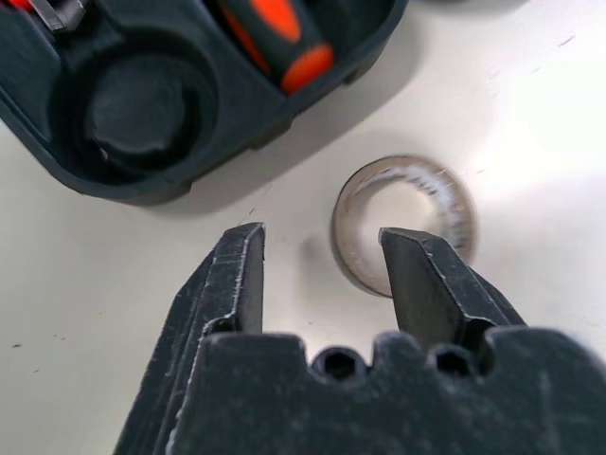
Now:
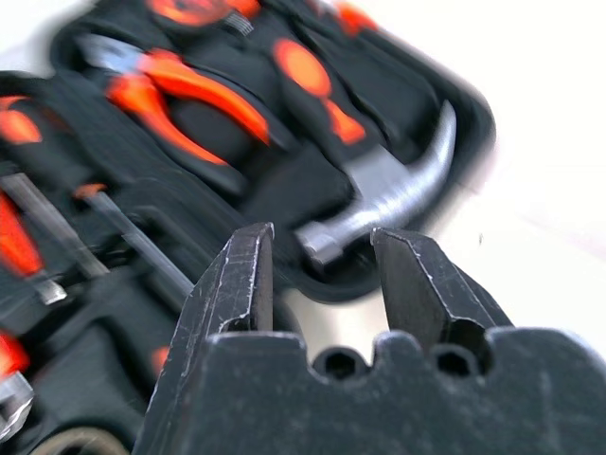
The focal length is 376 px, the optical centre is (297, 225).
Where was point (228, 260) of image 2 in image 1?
on the gripper
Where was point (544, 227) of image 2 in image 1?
out of view
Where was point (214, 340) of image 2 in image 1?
on the gripper
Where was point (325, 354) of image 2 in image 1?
on the gripper
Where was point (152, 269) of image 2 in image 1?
out of view
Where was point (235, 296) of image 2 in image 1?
on the gripper
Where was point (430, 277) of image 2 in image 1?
on the gripper
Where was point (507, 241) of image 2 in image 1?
out of view
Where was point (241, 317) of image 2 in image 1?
on the gripper
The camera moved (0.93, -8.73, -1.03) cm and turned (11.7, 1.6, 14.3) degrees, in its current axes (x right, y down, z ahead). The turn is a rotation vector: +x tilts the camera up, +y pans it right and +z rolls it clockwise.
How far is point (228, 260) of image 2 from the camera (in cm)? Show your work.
Same point in image 1: it moves with the camera, so can't triangulate
Depth: about 7.6 cm
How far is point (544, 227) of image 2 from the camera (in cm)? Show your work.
Same point in image 1: out of view, so can't triangulate
Depth: about 17.3 cm
